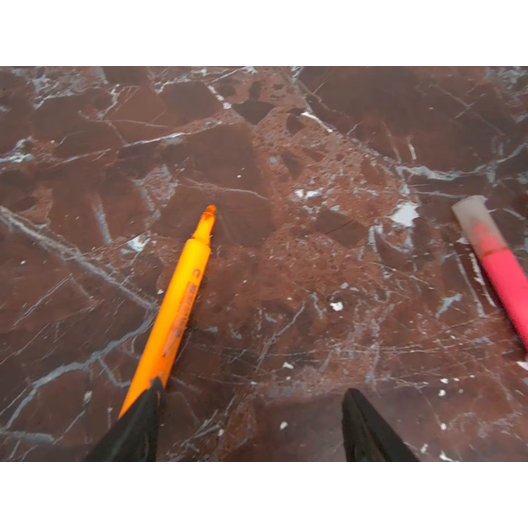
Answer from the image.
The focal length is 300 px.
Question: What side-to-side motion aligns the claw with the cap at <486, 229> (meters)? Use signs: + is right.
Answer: 0.145

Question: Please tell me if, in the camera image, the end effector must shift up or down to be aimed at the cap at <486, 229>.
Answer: up

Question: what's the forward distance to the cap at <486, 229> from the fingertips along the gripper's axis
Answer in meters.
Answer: 0.100

